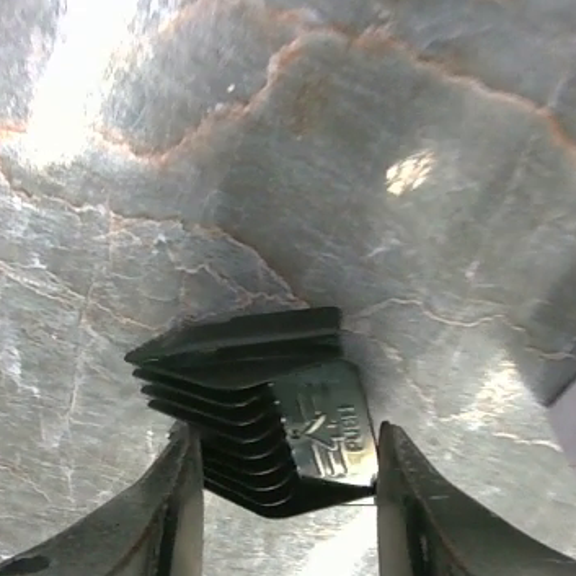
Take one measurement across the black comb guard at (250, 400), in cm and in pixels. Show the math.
Physical span ≈ 4.8 cm
Opposite edges: (231, 318), (279, 518)
Span in the image = √((279 − 231)² + (518 − 318)²) = 206 px
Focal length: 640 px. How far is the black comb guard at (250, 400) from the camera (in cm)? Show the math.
Depth = focal length × physical span ÷ span in the image = 640 × 4.8 ÷ 206 = 14.9 cm
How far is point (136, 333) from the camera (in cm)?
14.3
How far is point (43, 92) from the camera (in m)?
0.11
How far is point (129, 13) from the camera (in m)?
0.11
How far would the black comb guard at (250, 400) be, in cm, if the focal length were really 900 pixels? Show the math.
Depth = focal length × physical span ÷ span in the image = 900 × 4.8 ÷ 206 = 21.0 cm
